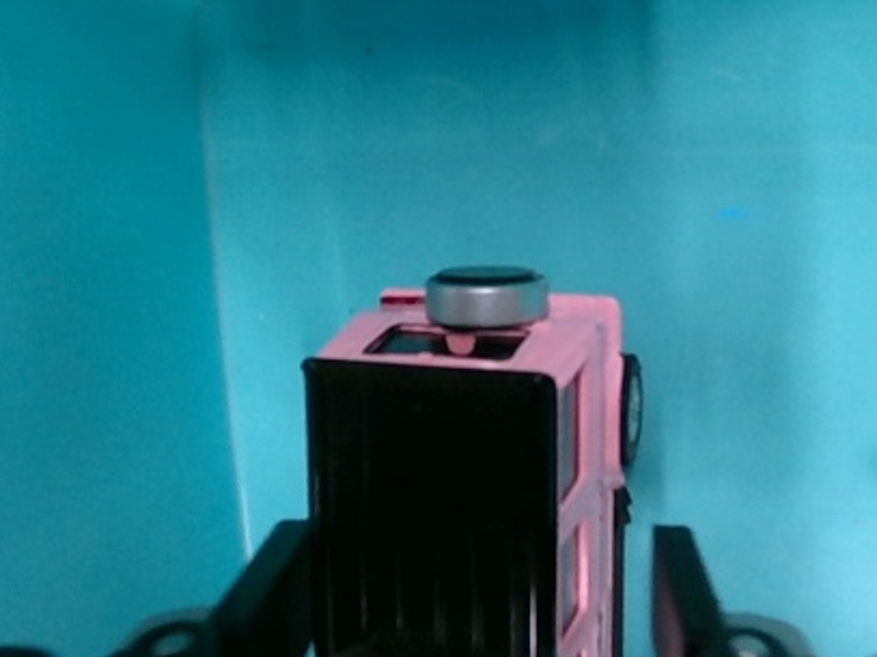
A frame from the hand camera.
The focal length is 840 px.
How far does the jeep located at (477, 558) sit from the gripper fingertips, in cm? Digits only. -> 4
